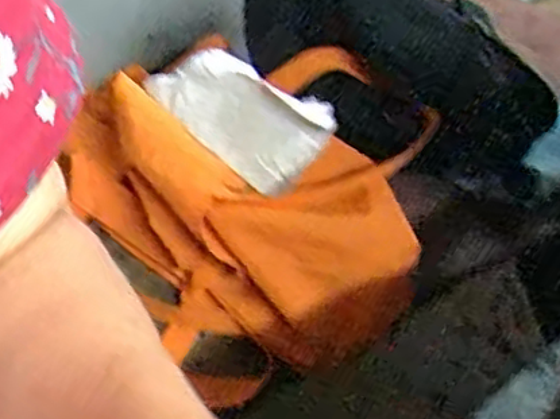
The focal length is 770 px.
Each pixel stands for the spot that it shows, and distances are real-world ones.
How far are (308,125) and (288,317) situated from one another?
14.6 centimetres

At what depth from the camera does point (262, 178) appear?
61.5 centimetres

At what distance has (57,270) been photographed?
28.1 cm

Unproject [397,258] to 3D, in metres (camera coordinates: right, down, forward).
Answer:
(0.083, 0.034, 0.552)

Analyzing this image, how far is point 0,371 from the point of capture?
24.9cm

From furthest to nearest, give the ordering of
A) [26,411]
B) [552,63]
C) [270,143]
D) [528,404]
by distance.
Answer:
1. [552,63]
2. [270,143]
3. [528,404]
4. [26,411]

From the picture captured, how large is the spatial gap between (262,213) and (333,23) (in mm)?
223

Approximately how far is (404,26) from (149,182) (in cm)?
24.3

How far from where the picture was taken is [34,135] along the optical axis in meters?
0.26

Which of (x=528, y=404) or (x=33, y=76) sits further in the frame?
(x=528, y=404)

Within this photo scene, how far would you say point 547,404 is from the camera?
0.30m

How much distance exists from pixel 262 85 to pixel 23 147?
0.36m

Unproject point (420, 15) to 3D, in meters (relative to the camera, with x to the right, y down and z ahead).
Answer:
(0.110, -0.153, 0.620)

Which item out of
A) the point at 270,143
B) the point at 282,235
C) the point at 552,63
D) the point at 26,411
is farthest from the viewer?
the point at 552,63

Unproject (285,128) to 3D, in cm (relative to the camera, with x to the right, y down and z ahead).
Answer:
(0.4, -6.3, 60.3)

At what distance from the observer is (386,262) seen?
0.55m

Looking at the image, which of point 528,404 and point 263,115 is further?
point 263,115

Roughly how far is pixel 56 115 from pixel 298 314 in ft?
1.09

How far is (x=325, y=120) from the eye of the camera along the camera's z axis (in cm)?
58.6

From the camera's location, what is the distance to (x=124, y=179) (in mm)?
629

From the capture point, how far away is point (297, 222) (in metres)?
0.55

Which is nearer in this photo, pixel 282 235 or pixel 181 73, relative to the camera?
pixel 282 235

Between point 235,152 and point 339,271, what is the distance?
13.2 centimetres
